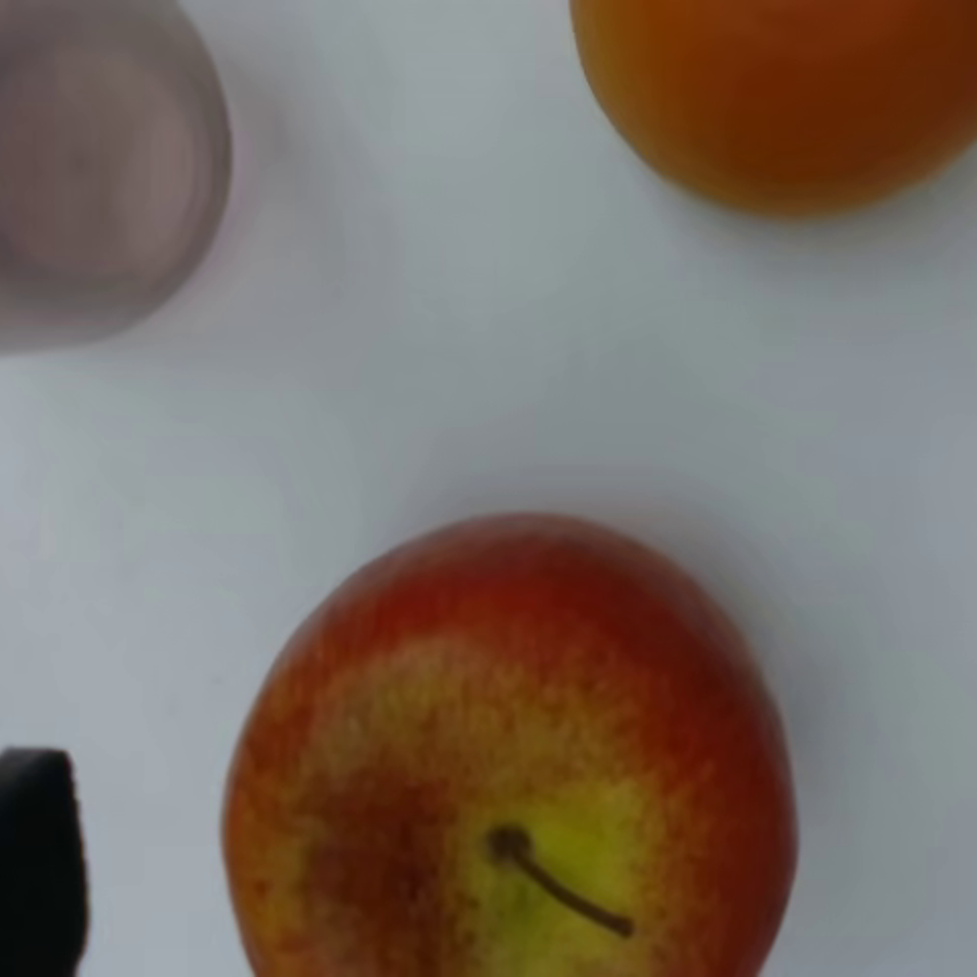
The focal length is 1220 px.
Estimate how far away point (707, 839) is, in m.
0.147
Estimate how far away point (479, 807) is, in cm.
15.0
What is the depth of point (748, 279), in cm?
20.2
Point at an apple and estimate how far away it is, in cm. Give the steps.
Pixel: (509, 764)
Opposite edges: (239, 745), (784, 745)
Size in the image = 784 - 239 = 545 px
Physical size ≈ 6.9 cm
Depth = focal length × physical size / size in the image = 1220 × 6.9 / 545 = 15.4 cm
